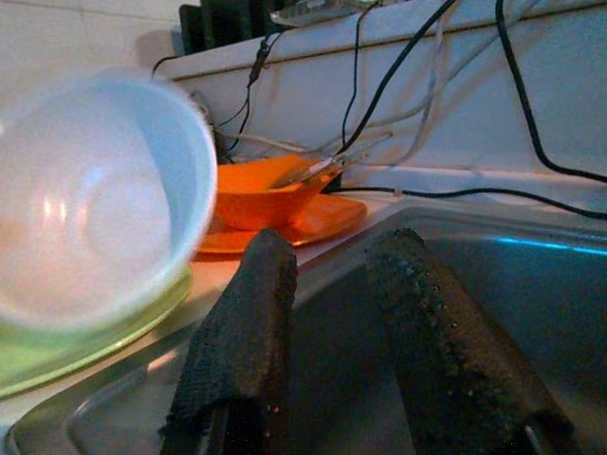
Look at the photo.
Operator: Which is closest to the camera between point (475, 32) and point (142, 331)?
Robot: point (142, 331)
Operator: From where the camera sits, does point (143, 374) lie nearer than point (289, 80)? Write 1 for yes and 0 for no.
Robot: 1
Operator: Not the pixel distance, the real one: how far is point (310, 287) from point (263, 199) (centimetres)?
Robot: ~11.3 cm
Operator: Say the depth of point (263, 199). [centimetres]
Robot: ~37.6 cm
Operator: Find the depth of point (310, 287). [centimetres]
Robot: ~30.7 cm
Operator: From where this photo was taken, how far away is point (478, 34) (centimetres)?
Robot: ~40.1 cm
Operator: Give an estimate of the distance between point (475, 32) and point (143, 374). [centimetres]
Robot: ~44.5 cm
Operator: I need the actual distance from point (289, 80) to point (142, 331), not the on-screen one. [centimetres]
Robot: ~46.9 cm
